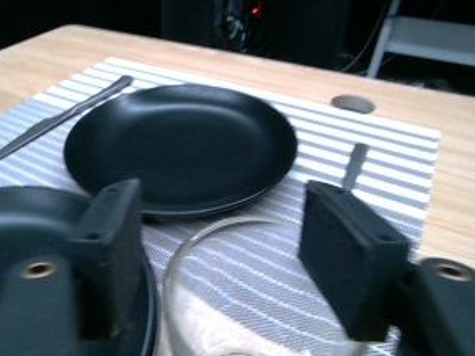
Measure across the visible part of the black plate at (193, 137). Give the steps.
Physical size ~ 20.3 cm
Edges: (64, 150), (296, 150)
Apparent size = 296 - 64 = 232 px
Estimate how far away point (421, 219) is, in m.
0.277
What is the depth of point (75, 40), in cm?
61.6
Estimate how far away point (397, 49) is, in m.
1.533
